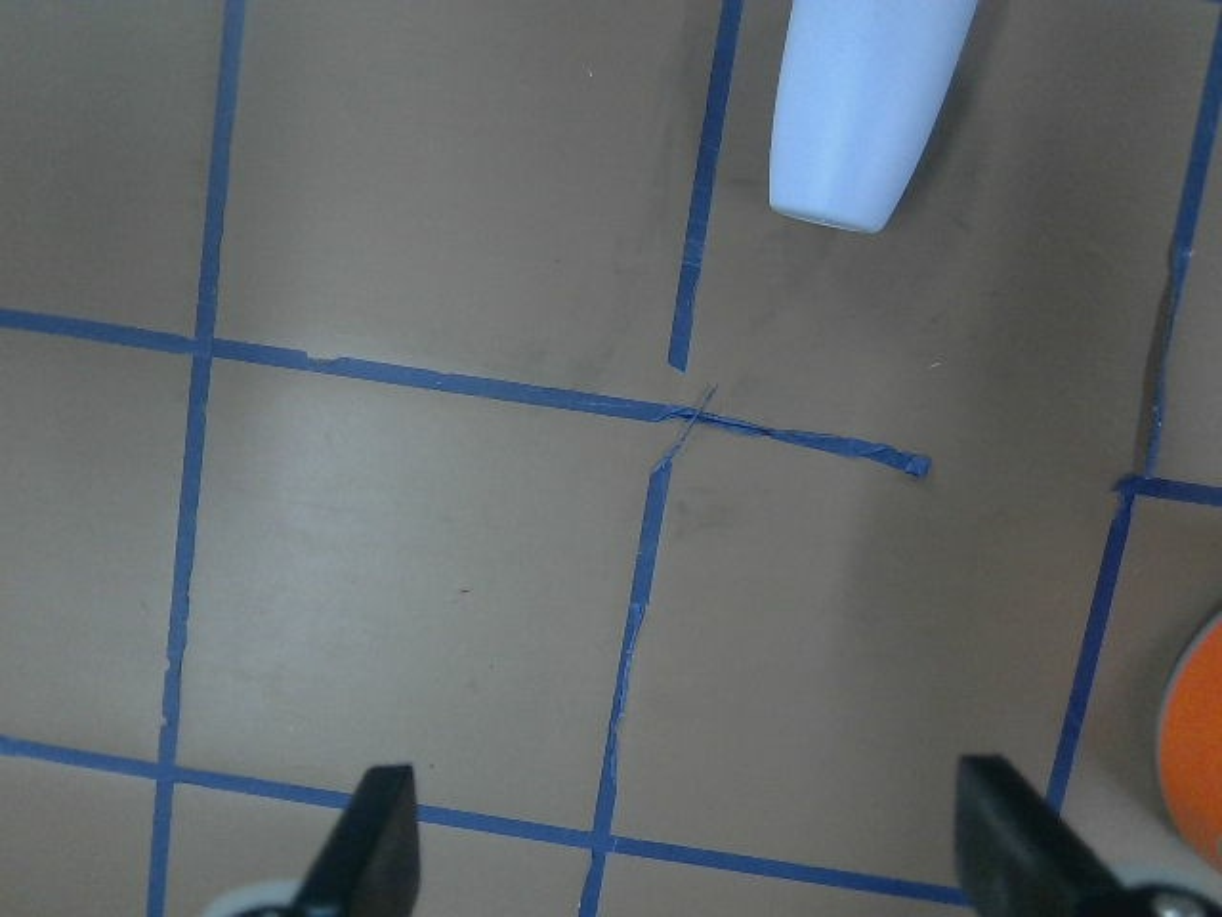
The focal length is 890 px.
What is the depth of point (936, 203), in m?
0.440
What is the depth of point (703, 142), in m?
0.440
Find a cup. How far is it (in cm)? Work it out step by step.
Pixel: (858, 104)
Edge pixels: (777, 90), (937, 120)
Span in the image = sqrt((937 - 777)**2 + (120 - 90)**2) = 163 px
Actual span ~ 7.0 cm
Depth = focal length * actual span / span in the image = 890 * 7.0 / 163 = 38.2 cm
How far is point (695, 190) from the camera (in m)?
0.443
